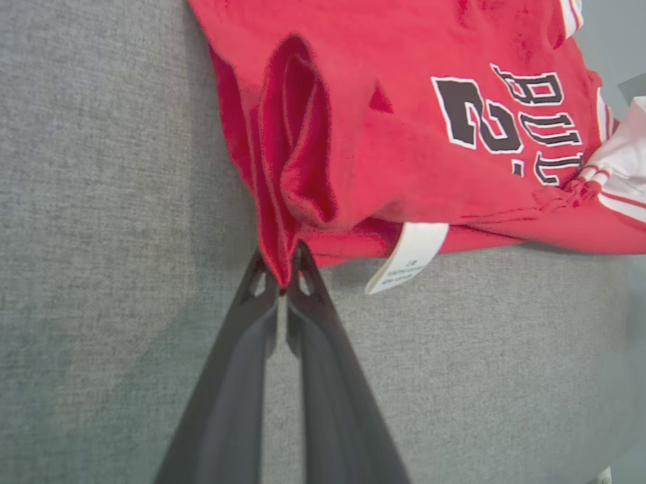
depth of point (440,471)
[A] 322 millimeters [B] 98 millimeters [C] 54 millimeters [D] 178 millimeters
D
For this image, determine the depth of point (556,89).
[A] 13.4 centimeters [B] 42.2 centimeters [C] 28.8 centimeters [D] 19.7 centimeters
C
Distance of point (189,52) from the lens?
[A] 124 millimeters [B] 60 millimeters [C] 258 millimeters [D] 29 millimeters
A
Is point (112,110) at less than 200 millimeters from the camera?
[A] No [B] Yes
B
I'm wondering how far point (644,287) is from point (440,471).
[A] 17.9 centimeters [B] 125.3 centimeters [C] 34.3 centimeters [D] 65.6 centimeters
C
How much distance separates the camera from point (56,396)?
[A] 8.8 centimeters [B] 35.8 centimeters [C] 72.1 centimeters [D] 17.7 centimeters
A
